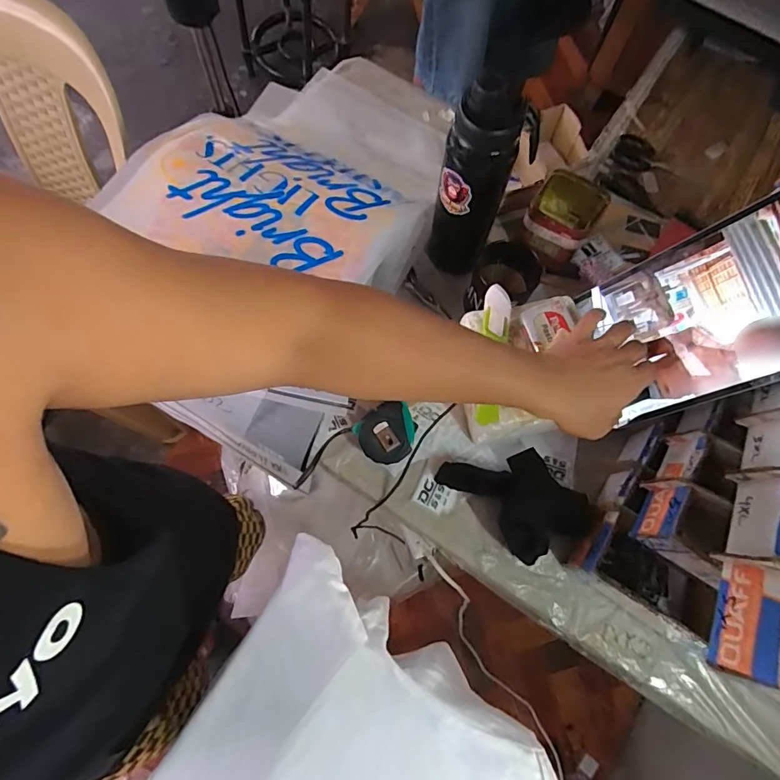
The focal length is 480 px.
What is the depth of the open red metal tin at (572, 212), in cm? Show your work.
Edge pixels: (593, 182), (540, 259)
Real size ≈ 13.3 cm
Size in pixels = √((593 − 540)² + (259 − 182)²) = 93 px
Distance from the camera = focal length × real size / size in pixels = 480 × 13.3 / 93 = 68.6 cm
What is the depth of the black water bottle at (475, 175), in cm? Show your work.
Edge pixels: (515, 85), (431, 263)
Real size ≈ 22.4 cm
Size in pixels = √((515 − 431)² + (263 − 85)²) = 197 px
Distance from the camera = focal length × real size / size in pixels = 480 × 22.4 / 197 = 54.6 cm
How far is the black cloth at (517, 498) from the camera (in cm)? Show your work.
Edge pixels: (445, 461), (545, 555)
Real size ≈ 16.2 cm
Size in pixels = √((545 − 445)² + (555 − 461)²) = 137 px
Distance from the camera = focal length × real size / size in pixels = 480 × 16.2 / 137 = 56.8 cm
